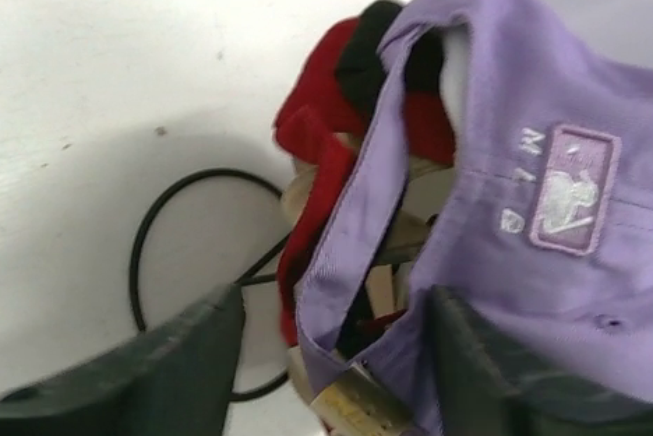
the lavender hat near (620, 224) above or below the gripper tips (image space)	above
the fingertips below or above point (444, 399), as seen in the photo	above
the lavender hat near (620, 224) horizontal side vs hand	right
